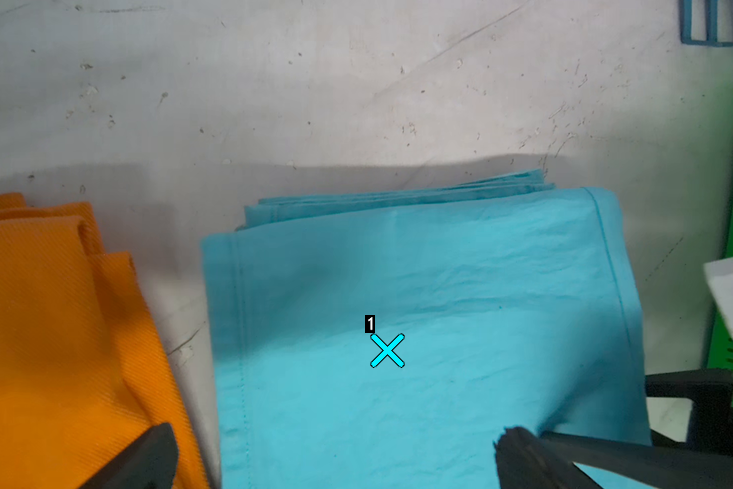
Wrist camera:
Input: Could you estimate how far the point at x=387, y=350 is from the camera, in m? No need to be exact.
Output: 0.17
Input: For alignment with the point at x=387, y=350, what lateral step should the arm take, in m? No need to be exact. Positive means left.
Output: -0.02
